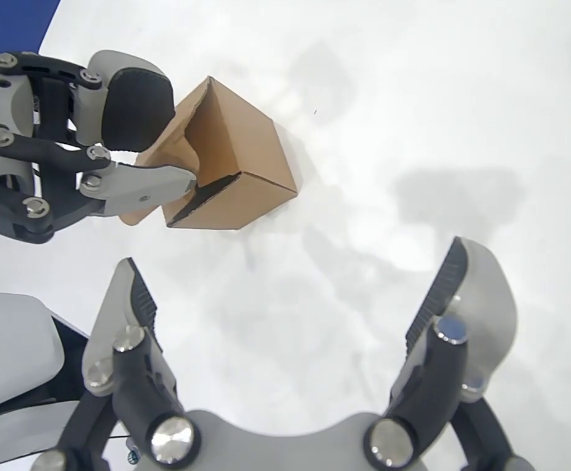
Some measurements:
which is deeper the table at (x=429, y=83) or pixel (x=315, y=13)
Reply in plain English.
Pixel (x=315, y=13) is deeper.
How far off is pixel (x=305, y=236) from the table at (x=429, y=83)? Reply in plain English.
About 14.4 cm, straight-line.
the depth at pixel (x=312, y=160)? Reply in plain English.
Roughly 25.4 cm from the viewpoint.
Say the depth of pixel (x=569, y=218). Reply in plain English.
Roughly 17.1 cm from the viewpoint.
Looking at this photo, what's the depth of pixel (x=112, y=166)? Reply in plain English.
It's roughly 13.0 cm from the lens.
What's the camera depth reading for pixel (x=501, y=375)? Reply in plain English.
About 18.6 cm.
